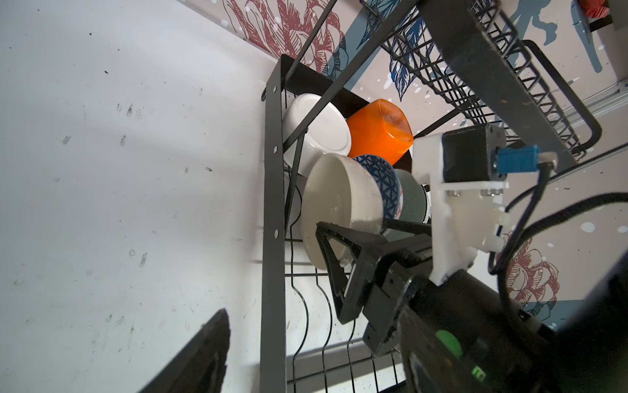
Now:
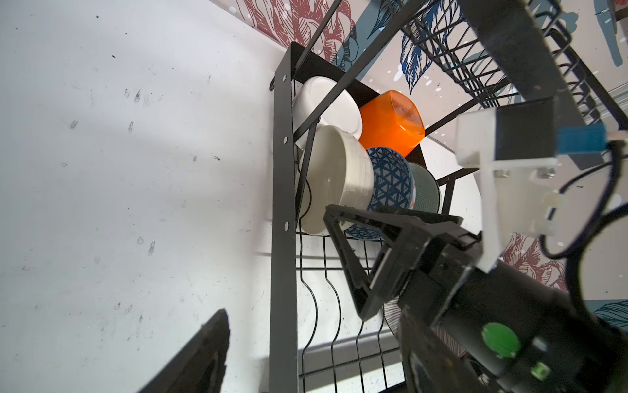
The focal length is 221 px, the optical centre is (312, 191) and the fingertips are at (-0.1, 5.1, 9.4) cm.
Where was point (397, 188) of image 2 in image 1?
[386, 195]
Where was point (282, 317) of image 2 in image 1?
[272, 324]
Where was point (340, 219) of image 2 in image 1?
[327, 235]
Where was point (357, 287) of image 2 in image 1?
[337, 295]
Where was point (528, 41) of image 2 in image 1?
[488, 62]
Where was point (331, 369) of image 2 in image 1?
[322, 374]
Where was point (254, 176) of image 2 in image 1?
[246, 185]
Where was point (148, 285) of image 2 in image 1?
[139, 296]
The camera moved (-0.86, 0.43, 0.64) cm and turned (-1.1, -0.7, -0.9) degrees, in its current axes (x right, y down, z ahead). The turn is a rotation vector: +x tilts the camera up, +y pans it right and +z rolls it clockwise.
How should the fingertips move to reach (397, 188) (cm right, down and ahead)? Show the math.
Match in image 1: (386, 195)
Lens distortion: small
With the camera's turn undone = (386, 195) rotated by (1.1, 0.7, 0.9) degrees = (389, 192)
Shift in x = 389 - 397 = -8 px, too small to triangulate
Depth ≈ 25.4 cm
Right of the camera = (x - centre x) · depth / focal length = (397 - 312) · 25.4 / 221 = 9.8 cm
Down from the camera = (y - centre y) · depth / focal length = (188 - 191) · 25.4 / 221 = -0.3 cm
Offset = (right, down, depth) - fingertips = (9.8, -0.3, 25.4) - (-0.1, 5.1, 9.4) = (9.9, -5.4, 16.0) cm
Is that point where the fingertips would close? no
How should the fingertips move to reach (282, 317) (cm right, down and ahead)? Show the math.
Match in image 1: (272, 324)
Lens distortion: small
With the camera's turn undone = (272, 324) rotated by (1.1, 0.7, 0.9) degrees = (273, 317)
Shift in x = 273 - 282 = -9 px, too small to triangulate
Depth ≈ 18.6 cm
Right of the camera ≈ -2.5 cm
Down from the camera ≈ 9.9 cm
Offset = (right, down, depth) - fingertips = (-2.5, 9.9, 18.6) - (-0.1, 5.1, 9.4) = (-2.4, 4.8, 9.2) cm
Is that point where the fingertips would close? no
